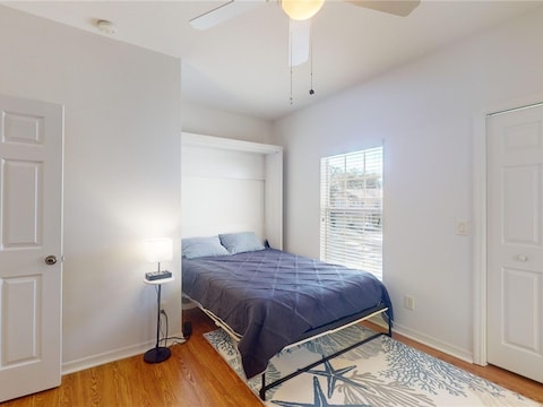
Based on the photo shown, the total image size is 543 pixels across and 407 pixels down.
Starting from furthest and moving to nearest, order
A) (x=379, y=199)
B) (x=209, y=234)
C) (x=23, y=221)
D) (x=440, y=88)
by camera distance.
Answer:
(x=209, y=234) > (x=379, y=199) > (x=440, y=88) > (x=23, y=221)

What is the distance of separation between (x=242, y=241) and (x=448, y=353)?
257cm

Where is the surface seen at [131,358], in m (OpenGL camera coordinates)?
(-1.19, -1.32, -2.30)

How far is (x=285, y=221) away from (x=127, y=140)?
2635mm

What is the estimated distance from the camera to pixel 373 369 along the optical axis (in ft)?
7.39

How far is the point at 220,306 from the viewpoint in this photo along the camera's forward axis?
2.32 m

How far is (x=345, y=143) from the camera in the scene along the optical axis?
3.47 m

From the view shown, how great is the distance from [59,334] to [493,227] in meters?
3.40

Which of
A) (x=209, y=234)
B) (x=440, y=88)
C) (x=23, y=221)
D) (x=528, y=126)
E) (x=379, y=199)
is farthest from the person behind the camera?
(x=209, y=234)

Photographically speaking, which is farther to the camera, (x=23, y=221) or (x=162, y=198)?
(x=162, y=198)

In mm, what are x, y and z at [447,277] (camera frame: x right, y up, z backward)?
(1549, -658, -2589)

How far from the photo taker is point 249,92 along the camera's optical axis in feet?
11.4

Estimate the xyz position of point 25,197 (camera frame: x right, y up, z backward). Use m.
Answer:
(-1.70, 0.04, -1.82)

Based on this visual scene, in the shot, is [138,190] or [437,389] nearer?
[437,389]

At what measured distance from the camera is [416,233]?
2.81m

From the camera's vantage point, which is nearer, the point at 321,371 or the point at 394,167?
the point at 321,371

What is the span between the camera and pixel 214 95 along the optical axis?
355 cm

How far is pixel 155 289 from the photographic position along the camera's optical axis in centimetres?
250

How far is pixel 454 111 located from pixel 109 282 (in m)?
3.31

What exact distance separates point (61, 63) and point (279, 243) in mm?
3283

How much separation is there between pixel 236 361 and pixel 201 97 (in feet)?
10.1

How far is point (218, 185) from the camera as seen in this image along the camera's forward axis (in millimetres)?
4098

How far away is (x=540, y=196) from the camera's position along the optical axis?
7.04ft
